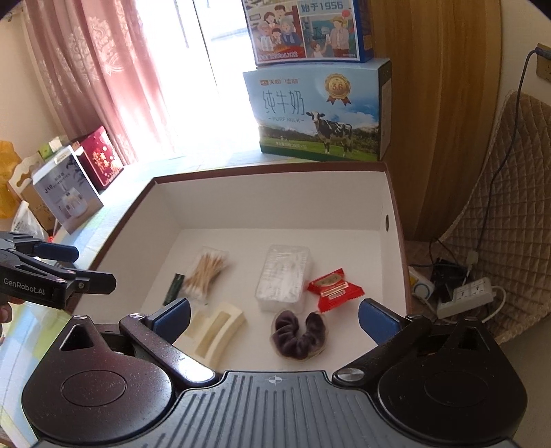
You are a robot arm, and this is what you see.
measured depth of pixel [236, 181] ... 34 cm.
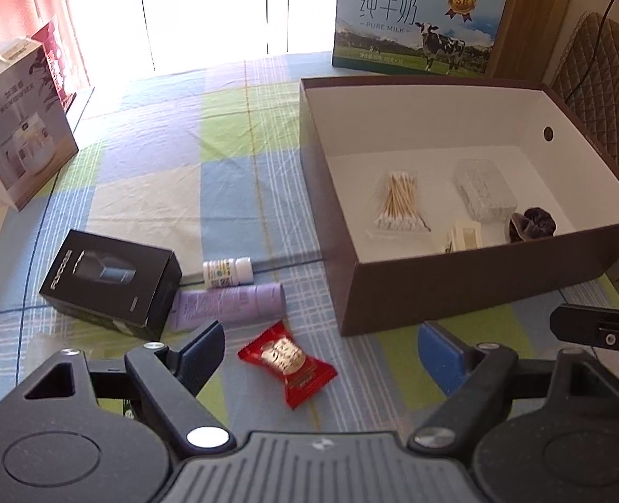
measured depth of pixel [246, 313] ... 34 cm.
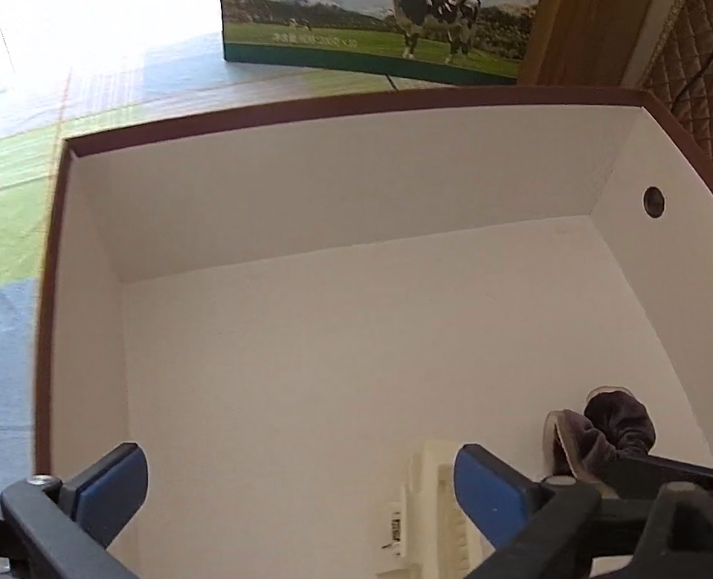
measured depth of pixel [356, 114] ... 27 cm.
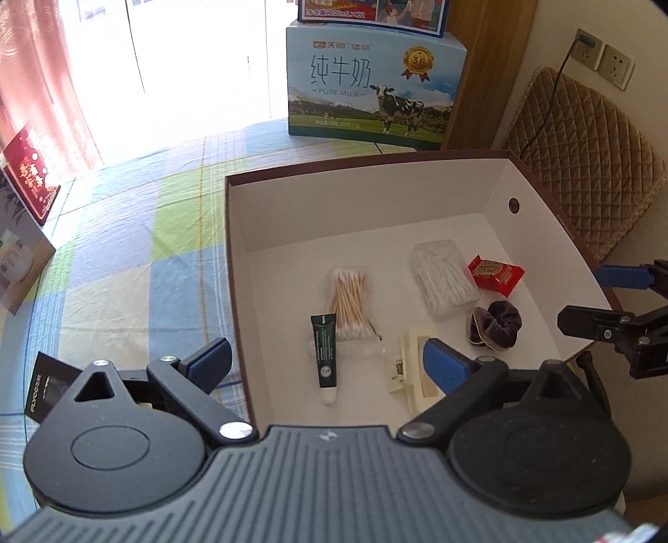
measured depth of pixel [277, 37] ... 118 cm.
